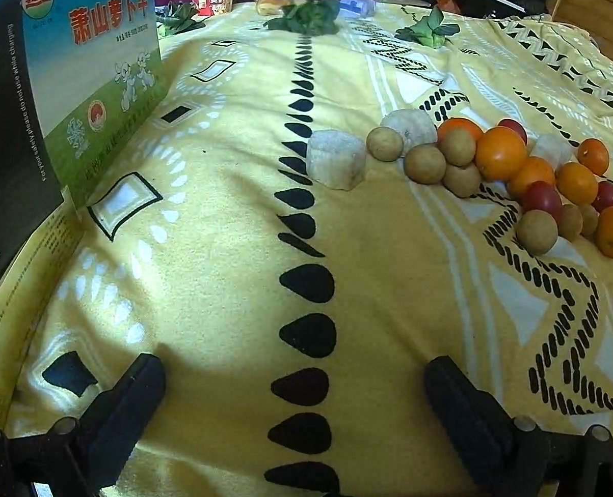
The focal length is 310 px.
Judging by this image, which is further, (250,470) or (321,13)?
(321,13)

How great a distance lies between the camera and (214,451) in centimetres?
7.1

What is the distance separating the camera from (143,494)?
2.37 inches

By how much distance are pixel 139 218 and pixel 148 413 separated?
0.276 feet

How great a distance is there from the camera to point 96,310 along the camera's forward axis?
0.097 m

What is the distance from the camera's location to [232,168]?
5.80 inches

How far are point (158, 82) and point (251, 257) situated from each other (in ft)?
0.726

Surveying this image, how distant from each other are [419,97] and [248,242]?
0.708 ft

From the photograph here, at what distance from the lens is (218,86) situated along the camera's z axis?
9.21 inches

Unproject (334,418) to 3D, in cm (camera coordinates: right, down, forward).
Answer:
(0.8, 4.8, 8.0)

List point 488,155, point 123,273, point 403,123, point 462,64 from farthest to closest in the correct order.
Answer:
1. point 462,64
2. point 403,123
3. point 488,155
4. point 123,273

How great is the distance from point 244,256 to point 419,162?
0.397 feet

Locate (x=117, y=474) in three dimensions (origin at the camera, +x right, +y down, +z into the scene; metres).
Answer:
(-0.048, 0.056, 0.053)

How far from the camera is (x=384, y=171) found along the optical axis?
0.591 feet

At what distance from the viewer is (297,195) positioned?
14.6cm

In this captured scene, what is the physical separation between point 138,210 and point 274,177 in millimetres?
67

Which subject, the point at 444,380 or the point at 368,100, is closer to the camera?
the point at 444,380

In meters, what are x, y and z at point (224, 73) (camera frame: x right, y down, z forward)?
(-0.073, -0.162, 0.249)

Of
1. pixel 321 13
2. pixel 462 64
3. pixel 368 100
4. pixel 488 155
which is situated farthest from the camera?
pixel 321 13

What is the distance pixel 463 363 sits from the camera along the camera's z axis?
0.096 metres

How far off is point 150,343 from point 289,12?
535 mm

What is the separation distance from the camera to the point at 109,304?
0.325 feet

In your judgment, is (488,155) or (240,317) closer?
(240,317)
